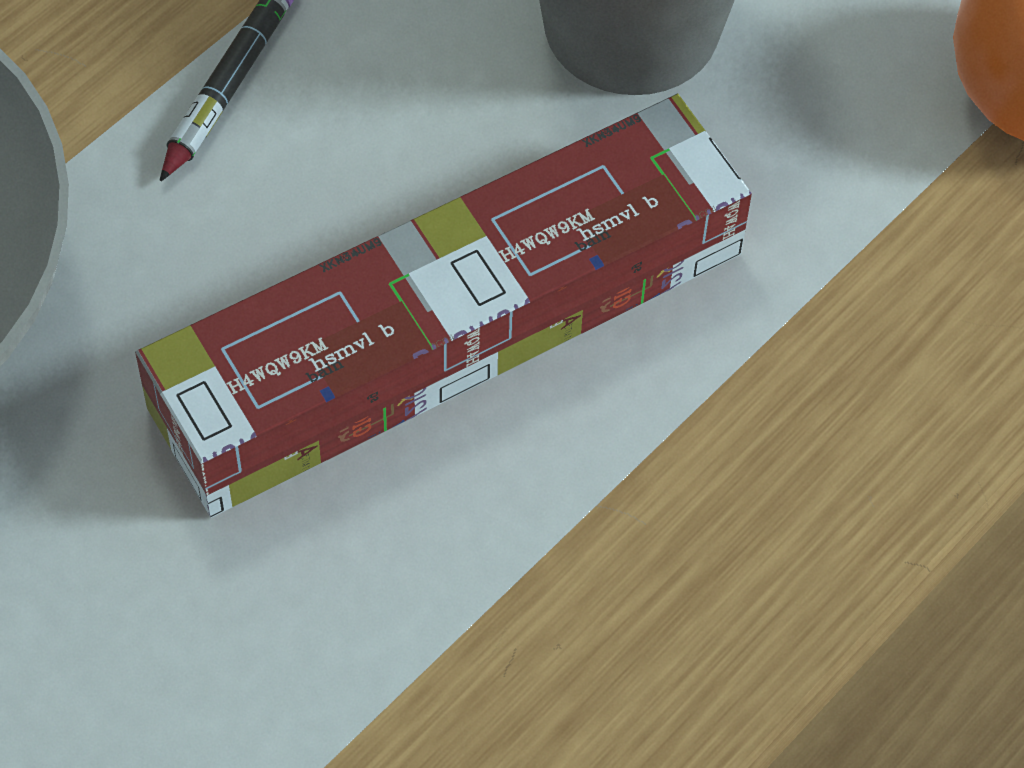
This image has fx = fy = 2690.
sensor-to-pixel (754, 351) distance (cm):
89.7
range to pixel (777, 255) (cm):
91.6
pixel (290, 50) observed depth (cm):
95.4
